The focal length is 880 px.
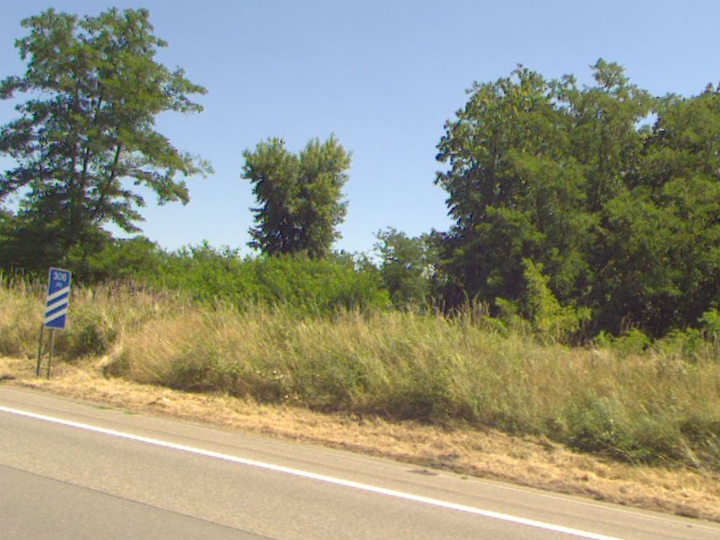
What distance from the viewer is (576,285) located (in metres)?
42.0

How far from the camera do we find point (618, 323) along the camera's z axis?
35854 millimetres

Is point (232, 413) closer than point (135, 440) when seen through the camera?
No

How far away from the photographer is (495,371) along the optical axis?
1845 cm

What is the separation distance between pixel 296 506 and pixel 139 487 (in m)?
1.68

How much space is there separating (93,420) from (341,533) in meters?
10.3

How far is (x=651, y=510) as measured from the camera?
12826 millimetres

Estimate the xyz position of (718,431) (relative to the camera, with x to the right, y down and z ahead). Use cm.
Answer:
(635, 272, 1488)

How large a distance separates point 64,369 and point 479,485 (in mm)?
14562

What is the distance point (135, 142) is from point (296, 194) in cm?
3679

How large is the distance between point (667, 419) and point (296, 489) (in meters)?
7.86

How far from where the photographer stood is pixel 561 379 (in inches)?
688

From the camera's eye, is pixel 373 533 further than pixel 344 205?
No

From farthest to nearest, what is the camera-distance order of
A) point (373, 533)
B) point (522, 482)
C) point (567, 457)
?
point (567, 457), point (522, 482), point (373, 533)

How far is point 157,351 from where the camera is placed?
2295 cm

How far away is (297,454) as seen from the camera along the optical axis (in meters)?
15.4

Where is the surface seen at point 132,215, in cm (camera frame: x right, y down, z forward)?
(-1096, -244, 4455)

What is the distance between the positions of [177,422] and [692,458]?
34.5ft

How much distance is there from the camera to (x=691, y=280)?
121 feet

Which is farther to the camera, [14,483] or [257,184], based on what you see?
[257,184]

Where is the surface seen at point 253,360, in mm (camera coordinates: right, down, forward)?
(-2514, 2106, 21236)

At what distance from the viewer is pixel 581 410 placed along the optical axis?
649 inches

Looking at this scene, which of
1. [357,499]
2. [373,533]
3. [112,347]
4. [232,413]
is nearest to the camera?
[373,533]
